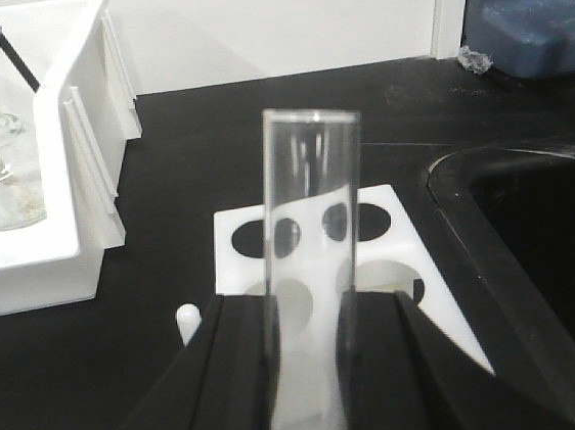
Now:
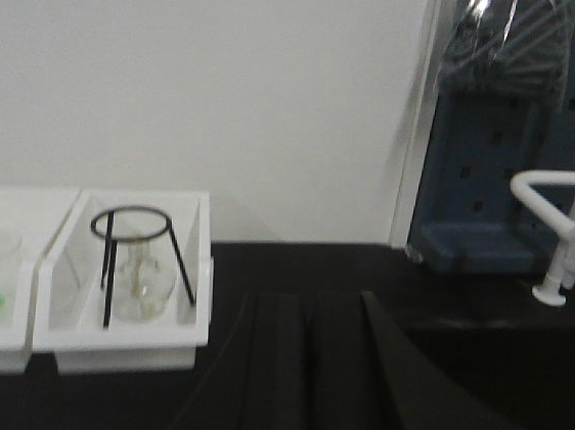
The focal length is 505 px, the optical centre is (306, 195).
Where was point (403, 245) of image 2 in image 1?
[455, 50]
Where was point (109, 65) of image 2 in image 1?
out of view
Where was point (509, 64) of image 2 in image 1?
out of view
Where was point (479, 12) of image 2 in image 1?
out of view
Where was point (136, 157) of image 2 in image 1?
out of view
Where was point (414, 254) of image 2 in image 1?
[475, 59]
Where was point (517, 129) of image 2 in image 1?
out of view
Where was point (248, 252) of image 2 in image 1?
[210, 99]
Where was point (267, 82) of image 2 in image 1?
out of view
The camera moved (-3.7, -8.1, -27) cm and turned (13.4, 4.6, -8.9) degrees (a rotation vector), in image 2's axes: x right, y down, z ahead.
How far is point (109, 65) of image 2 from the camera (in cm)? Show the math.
In image 1: out of view, so can't triangulate
Depth by eye ≈ 64.6 cm
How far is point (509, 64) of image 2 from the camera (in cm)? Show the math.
In image 1: out of view, so can't triangulate
Depth by eye ≈ 63.0 cm
